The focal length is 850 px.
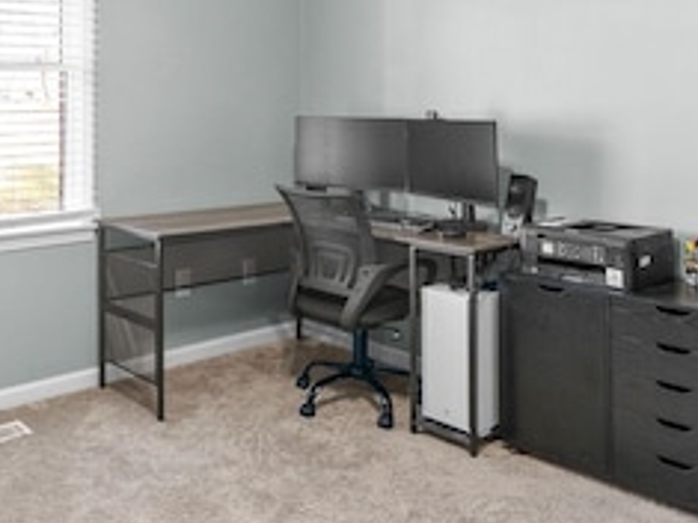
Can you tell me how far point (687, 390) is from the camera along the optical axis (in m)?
2.92

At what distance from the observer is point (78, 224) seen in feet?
12.0

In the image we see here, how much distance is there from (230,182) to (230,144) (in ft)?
0.66

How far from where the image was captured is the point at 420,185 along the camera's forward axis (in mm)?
3718

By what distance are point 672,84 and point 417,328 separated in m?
1.32

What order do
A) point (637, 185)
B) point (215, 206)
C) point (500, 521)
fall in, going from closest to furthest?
point (500, 521) < point (637, 185) < point (215, 206)

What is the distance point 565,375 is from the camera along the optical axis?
3199 millimetres

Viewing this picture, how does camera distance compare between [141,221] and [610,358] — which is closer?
[610,358]

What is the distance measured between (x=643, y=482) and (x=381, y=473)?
843 mm

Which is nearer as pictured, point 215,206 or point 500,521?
point 500,521

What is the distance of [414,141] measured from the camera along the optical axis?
3723 mm

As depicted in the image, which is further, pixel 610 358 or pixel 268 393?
pixel 268 393

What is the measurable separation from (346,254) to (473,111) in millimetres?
967

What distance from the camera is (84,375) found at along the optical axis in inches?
148

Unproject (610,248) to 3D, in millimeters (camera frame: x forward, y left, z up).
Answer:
(3019, -853, 69)

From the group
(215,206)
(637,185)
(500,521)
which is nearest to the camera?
(500,521)

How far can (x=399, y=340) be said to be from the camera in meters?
4.33

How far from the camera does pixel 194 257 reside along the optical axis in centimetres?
368

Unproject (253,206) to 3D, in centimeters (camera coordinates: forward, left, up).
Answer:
(438, 51, 30)

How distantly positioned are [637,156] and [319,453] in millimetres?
1651

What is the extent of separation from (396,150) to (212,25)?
3.82ft

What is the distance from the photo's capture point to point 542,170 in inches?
145

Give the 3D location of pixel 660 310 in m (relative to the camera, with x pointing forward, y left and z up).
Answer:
(2.94, -0.97, -0.13)
